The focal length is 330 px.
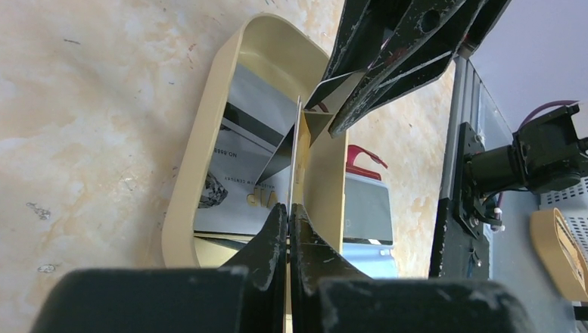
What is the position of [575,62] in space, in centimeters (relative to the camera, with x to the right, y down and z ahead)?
(52.9, -19.6, 61.7)

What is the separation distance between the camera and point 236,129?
21.9 centimetres

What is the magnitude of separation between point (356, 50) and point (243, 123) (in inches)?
3.56

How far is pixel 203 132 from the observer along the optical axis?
0.575ft

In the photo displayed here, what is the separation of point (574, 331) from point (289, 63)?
2.588 feet

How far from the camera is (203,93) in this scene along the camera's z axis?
0.716ft

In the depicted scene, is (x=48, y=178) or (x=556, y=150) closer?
(x=48, y=178)

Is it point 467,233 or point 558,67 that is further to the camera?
point 558,67

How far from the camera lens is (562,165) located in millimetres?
383

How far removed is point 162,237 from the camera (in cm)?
17.5

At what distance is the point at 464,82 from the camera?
2.047ft

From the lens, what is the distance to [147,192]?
17.7 cm

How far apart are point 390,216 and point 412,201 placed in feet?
0.262

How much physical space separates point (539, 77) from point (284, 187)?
0.690 metres

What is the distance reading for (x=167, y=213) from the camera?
17.0 centimetres

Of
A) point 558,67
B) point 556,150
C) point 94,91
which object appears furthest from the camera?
point 558,67

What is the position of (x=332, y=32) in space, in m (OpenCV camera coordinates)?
(0.041, -0.144, 0.353)

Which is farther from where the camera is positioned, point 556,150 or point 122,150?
point 556,150

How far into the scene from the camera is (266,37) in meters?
0.237

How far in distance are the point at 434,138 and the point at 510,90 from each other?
1.237ft

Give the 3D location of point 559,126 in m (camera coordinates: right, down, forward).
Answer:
(0.316, -0.047, 0.390)

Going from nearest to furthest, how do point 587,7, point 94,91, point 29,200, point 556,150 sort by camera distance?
point 29,200
point 94,91
point 556,150
point 587,7

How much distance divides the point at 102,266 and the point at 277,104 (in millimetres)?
159
